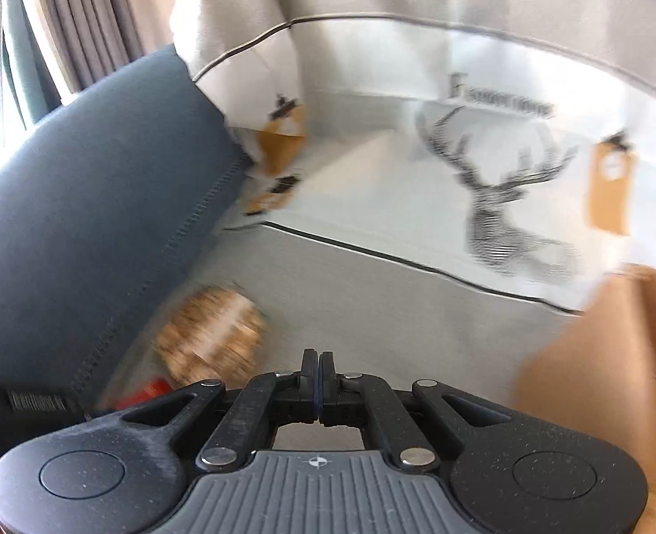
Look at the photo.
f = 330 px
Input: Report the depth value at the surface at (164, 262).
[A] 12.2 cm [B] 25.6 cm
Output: [B] 25.6 cm
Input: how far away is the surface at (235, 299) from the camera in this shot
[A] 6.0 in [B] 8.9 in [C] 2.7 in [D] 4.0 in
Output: [B] 8.9 in
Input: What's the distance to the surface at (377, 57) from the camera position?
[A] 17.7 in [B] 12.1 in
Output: [B] 12.1 in
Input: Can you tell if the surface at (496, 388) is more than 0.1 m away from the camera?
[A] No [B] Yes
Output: [B] Yes
